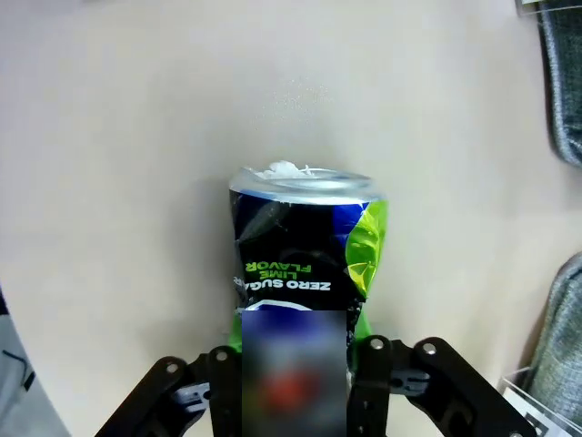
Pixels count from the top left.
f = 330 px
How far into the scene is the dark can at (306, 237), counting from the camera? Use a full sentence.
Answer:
The dark can at (306, 237) is at a depth of 0.098 m.
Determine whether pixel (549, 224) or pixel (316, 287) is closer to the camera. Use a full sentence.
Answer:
Out of pixel (549, 224) and pixel (316, 287), closest to the camera is pixel (316, 287).
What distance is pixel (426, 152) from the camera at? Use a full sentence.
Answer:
Along the camera's viewing axis, pixel (426, 152) is 0.143 m out.
